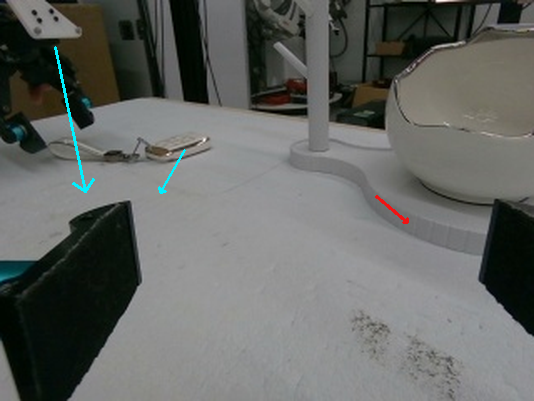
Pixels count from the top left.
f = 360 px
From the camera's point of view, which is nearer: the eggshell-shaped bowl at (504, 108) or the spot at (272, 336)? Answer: the spot at (272, 336)
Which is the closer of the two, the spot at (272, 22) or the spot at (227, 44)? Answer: the spot at (227, 44)
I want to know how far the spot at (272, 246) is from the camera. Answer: 23.5 cm
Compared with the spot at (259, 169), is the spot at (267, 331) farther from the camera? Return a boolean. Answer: false
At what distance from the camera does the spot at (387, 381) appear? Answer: 14.4 cm
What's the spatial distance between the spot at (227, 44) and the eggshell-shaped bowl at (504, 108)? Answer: 225.9 cm
